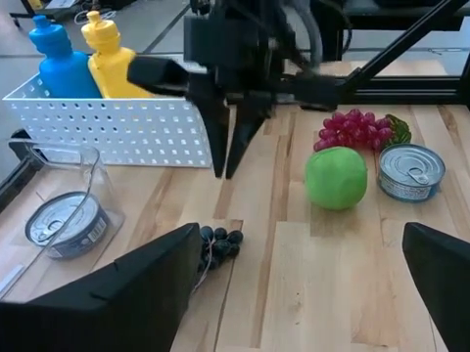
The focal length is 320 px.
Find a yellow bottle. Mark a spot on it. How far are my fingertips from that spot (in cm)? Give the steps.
Where the fingertips would meet: pixel (304, 234), depth ≈ 11.0 cm
Yellow bottle: pixel (112, 58), depth ≈ 46.8 cm
Ahead = object depth − fingertip depth = 46.8 − 11.0 = 35.8 cm
Right of the fingertips ≈ -25.2 cm
Down from the fingertips ≈ -19.9 cm
Distance = √(ahead² + right² + down²) = √(35.8² + (-25.2)² + (-19.9)²) = 48.1 cm
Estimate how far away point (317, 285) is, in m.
0.35
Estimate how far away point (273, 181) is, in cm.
46.7
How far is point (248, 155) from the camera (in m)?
0.51
